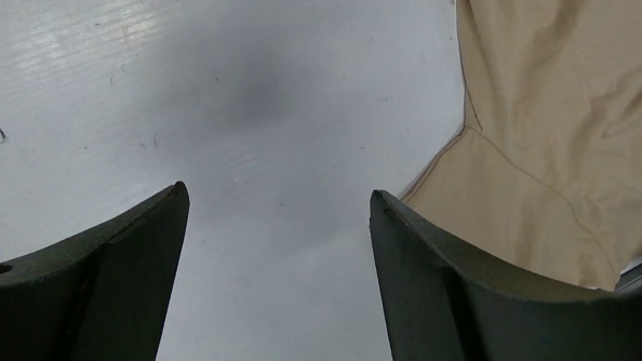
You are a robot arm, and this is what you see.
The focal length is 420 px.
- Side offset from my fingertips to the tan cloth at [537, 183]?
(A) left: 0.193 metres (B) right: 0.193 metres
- B
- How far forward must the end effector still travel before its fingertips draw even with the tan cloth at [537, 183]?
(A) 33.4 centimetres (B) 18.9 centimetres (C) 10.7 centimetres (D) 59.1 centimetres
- C
